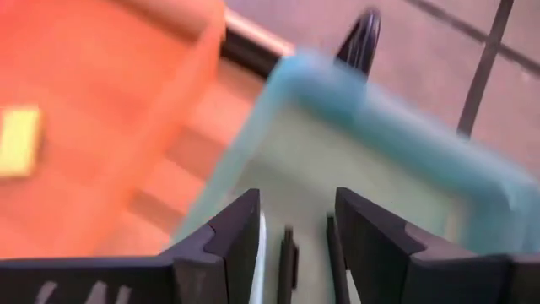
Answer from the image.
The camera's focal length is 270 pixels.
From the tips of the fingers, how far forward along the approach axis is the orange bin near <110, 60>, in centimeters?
13.3 centimeters more.
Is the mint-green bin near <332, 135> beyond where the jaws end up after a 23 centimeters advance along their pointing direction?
No
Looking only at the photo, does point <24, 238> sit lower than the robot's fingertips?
Yes.
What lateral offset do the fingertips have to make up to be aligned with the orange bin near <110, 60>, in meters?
About 0.143 meters left, I think.
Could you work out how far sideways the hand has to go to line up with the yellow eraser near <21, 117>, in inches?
7.4 inches left to line up with the yellow eraser near <21, 117>.
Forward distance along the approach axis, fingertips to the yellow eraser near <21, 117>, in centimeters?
Estimated 8.9 centimeters.
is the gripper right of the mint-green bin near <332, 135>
No
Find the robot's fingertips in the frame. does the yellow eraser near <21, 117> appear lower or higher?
In the frame, the yellow eraser near <21, 117> appears higher than the robot's fingertips.
